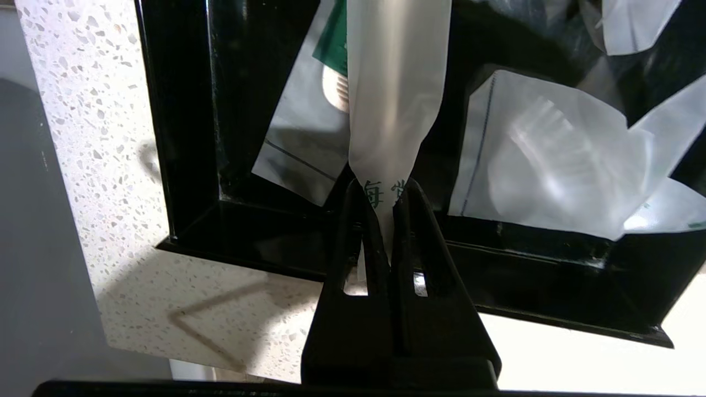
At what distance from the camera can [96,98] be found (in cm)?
18.7

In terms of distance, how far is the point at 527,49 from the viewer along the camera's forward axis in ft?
0.450

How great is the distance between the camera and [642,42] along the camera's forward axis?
123mm

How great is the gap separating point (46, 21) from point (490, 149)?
219 mm

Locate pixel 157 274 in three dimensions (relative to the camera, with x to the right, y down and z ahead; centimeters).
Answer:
(-12.7, 4.6, 23.2)

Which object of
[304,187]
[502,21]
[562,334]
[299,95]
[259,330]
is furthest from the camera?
[259,330]

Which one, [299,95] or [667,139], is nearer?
[667,139]

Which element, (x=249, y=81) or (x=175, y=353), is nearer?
(x=249, y=81)

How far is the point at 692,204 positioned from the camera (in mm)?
118

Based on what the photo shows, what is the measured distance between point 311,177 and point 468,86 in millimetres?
81

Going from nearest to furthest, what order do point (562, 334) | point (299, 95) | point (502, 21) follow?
point (502, 21) → point (299, 95) → point (562, 334)

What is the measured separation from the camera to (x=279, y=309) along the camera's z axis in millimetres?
228

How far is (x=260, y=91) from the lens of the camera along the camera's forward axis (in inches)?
6.26

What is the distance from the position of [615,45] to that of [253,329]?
0.793ft

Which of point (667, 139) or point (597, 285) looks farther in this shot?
point (597, 285)

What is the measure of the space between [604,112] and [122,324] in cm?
30.9

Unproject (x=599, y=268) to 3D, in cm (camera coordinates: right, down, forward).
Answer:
(11.9, 3.1, 17.0)

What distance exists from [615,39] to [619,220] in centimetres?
6.4

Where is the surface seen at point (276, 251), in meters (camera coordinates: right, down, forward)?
(-0.034, 0.021, 0.160)

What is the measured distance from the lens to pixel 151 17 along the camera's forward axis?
12.0cm

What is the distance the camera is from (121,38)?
17.3 cm

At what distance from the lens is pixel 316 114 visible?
15.8cm
